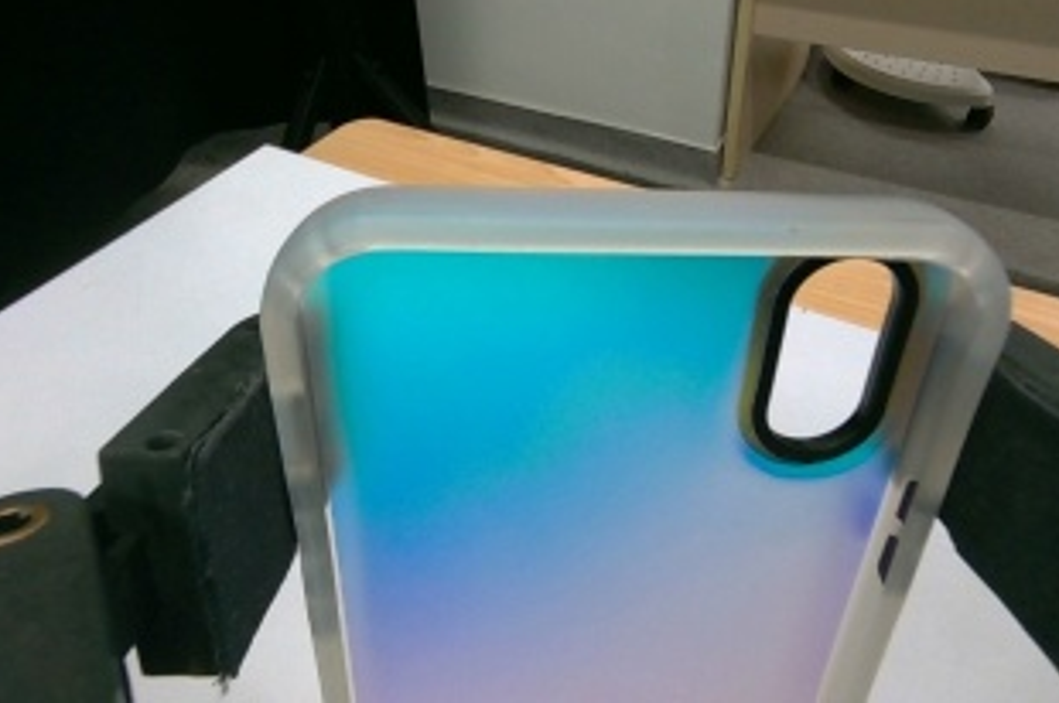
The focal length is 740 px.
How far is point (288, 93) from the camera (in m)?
1.58
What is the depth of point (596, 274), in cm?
6.9
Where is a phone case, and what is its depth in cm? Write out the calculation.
Pixel: (579, 540)
Edges: (285, 445), (958, 445)
Apparent size = 958 - 285 = 673 px
Physical size ≈ 7.0 cm
Depth = focal length × physical size / apparent size = 740 × 7.0 / 673 = 7.7 cm
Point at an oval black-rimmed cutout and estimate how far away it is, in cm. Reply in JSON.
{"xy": [794, 448], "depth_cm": 8.1}
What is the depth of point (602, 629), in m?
0.09
